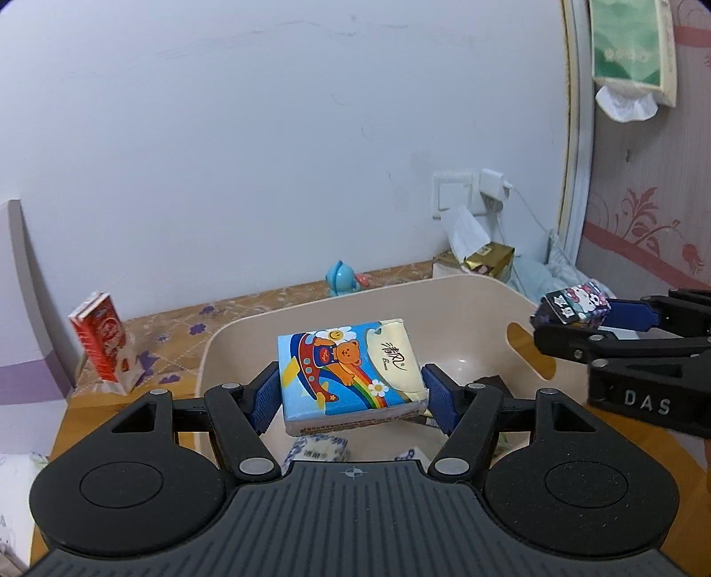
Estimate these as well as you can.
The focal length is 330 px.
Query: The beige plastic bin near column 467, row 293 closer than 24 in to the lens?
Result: yes
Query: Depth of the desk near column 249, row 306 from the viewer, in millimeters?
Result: 537 mm
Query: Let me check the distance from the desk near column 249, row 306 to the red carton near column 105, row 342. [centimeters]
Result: 25.7 cm
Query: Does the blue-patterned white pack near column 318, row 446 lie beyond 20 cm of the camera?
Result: yes
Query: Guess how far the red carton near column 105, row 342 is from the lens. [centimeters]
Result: 31.8 cm
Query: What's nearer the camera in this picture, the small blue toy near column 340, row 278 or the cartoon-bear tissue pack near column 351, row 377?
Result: the cartoon-bear tissue pack
